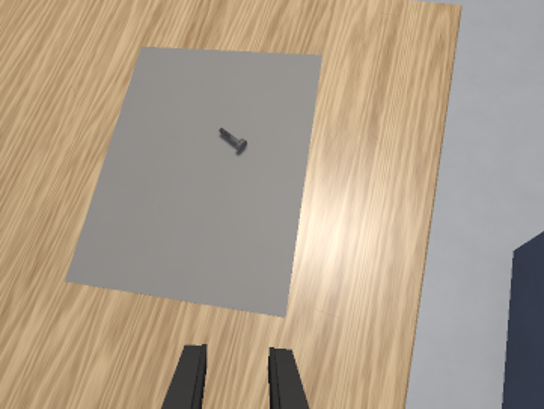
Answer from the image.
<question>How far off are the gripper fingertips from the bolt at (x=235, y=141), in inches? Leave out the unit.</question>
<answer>11.4</answer>
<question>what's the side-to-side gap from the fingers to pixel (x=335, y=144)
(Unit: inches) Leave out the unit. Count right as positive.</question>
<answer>+3.3</answer>
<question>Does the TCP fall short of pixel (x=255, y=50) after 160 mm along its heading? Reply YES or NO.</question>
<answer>YES</answer>
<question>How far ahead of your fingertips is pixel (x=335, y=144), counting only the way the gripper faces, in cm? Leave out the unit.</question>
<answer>28.7</answer>
